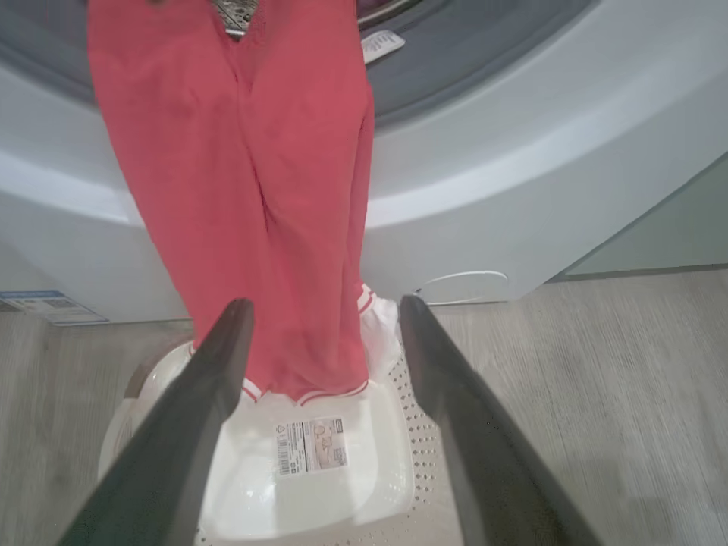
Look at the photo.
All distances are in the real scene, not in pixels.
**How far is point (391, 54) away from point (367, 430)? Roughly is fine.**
407 mm.

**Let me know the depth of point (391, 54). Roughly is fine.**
215 mm.

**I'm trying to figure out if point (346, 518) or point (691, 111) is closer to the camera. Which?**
Point (691, 111).

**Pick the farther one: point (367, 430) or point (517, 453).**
Point (367, 430).

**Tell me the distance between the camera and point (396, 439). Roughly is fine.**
462 mm.

